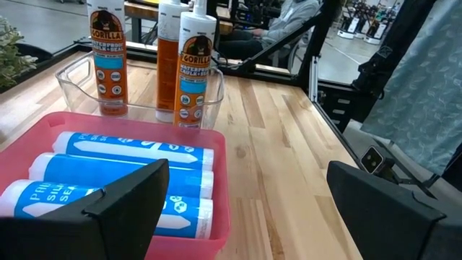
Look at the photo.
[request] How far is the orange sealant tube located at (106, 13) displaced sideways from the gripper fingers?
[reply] Something like 0.193 m left.
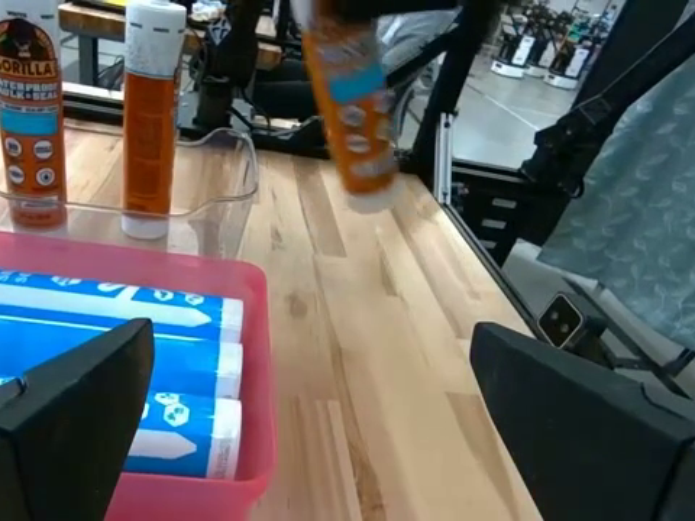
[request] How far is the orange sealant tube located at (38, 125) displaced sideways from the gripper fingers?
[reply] Something like 0.206 m left.
